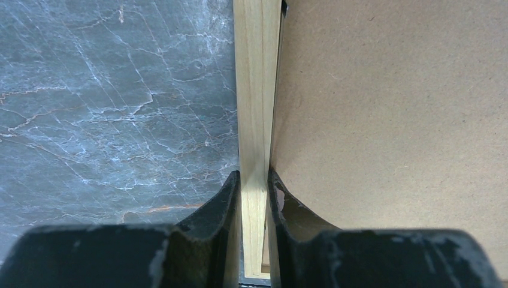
| forward gap from fingertips along the gripper's axis to the wooden strip at (262,28) | 0.6 centimeters |
| left or right from the gripper to the brown board at (390,151) | right |
| sensor-to-brown board at (390,151) distance | 13.1 centimeters |
